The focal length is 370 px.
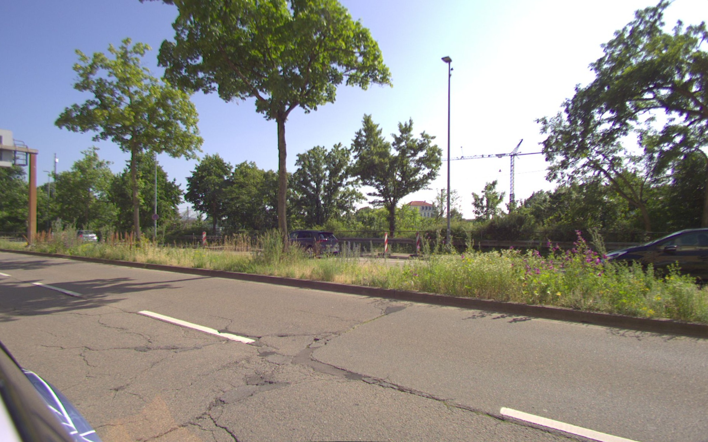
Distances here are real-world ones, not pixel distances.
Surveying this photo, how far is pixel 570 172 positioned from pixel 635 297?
16257 millimetres

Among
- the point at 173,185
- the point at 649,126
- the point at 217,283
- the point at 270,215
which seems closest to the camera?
the point at 217,283

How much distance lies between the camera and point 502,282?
643cm

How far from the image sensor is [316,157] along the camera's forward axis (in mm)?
30379

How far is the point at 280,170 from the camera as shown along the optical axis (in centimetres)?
1106

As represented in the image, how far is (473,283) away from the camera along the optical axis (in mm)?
6975

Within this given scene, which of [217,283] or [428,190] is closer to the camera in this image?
[217,283]

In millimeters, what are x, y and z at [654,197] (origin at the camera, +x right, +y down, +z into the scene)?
(17967, -1281, 21611)

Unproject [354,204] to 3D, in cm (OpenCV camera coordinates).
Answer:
(50, -132, 3188)

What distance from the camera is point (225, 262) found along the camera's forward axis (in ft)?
36.0

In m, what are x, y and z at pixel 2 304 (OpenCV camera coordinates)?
(-7.27, 1.74, 7.73)

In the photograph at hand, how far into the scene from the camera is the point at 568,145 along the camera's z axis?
17224 mm

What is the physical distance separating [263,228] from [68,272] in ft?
61.4

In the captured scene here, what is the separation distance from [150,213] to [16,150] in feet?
63.3

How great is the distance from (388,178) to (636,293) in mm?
17374

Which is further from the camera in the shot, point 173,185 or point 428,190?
point 173,185

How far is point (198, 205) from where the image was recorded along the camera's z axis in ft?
118

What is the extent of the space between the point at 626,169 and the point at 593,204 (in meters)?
2.43

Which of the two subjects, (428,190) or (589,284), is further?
(428,190)

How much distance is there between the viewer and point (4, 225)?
6824cm

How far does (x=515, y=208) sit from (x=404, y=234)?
8.72 m

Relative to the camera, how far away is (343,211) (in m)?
31.9

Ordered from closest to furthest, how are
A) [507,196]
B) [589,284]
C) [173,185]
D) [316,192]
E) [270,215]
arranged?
[589,284], [507,196], [316,192], [270,215], [173,185]
